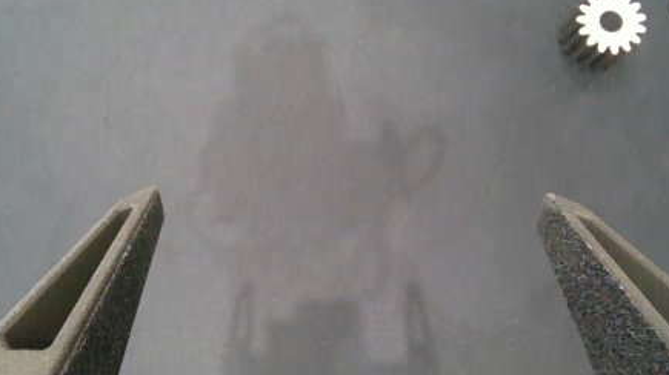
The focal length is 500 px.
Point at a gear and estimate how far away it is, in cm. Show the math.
Position in the image: (602, 34)
Opposite edges: (579, 10), (629, 51)
Size in pixels = √((629 − 579)² + (51 − 10)²) = 65 px
Real size ≈ 4.0 cm
Distance = focal length × real size ÷ size in pixels = 500 × 4.0 ÷ 65 = 30.8 cm
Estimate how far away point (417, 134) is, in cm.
32.6
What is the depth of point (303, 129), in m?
0.327
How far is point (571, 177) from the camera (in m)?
0.322
